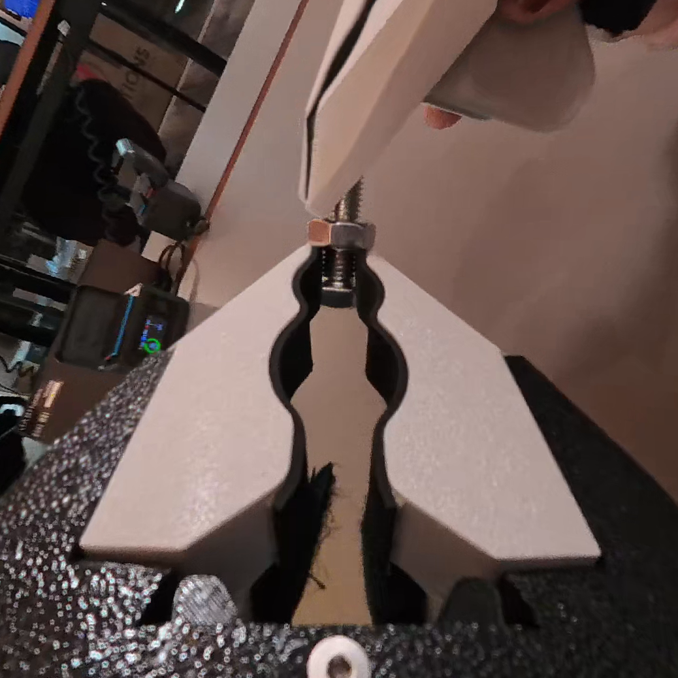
**Question:** Estimate how far from the lens point column 10, row 318 is.
a: 1887 millimeters b: 3486 millimeters
**Answer:** a

**Question:** Estimate how far from the lens point column 460, row 569 is.
a: 121 millimeters b: 68 millimeters
**Answer:** b

**Question:** Estimate how far from the lens point column 352, row 30 is.
a: 225 millimeters b: 129 millimeters
**Answer:** b

**Question:** Estimate how far from the lens point column 503, row 437 is.
a: 53 millimeters b: 81 millimeters
**Answer:** b

**Question:** Estimate how far from the lens point column 132, row 80 is.
a: 1268 millimeters b: 3552 millimeters c: 758 millimeters d: 2123 millimeters
**Answer:** b

